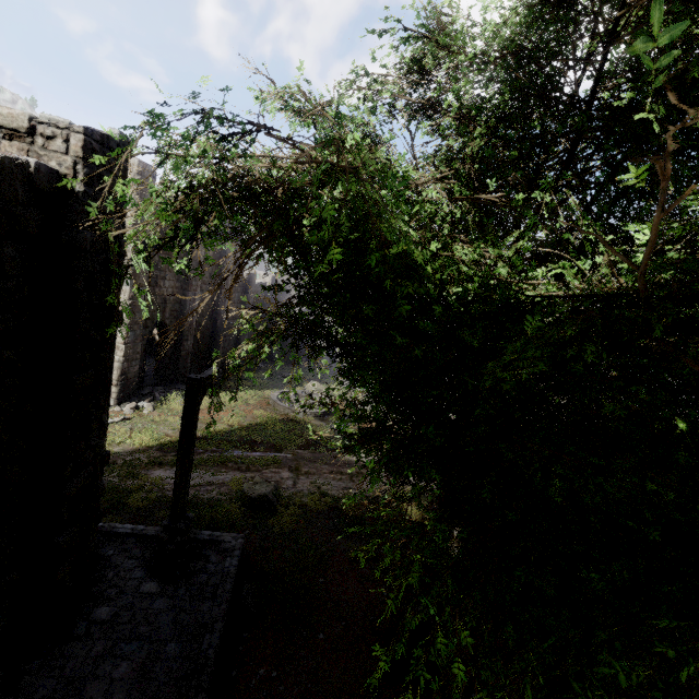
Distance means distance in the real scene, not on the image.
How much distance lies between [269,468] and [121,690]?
29.4ft

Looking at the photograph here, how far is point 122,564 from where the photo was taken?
27.3 ft

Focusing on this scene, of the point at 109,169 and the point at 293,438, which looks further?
the point at 293,438

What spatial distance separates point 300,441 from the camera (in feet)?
58.3

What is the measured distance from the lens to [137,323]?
18.5 metres

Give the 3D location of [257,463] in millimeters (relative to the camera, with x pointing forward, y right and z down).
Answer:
(14891, -3932, 4863)

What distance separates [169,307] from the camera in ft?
70.7

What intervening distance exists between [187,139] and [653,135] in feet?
14.7

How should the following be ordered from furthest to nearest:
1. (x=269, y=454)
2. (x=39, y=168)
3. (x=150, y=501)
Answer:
(x=269, y=454) → (x=150, y=501) → (x=39, y=168)

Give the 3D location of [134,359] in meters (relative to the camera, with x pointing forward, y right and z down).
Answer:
(18.95, -11.64, 0.56)

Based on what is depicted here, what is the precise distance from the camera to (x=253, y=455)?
15594mm

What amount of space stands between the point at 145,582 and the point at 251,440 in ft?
30.2

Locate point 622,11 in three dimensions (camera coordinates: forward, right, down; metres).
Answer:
(2.93, 2.29, -2.84)

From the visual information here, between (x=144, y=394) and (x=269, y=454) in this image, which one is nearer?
(x=269, y=454)

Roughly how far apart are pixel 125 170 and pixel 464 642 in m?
8.03

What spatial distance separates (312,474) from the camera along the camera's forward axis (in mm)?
14977

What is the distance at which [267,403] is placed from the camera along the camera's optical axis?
22594 millimetres

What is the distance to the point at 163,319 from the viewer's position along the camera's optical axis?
2105 cm

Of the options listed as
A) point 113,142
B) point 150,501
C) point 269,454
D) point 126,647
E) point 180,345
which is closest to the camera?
point 113,142

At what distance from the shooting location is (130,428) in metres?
16.3

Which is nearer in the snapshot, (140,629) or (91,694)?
(91,694)

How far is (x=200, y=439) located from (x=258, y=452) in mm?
2903

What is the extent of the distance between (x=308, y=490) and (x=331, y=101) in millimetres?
12568
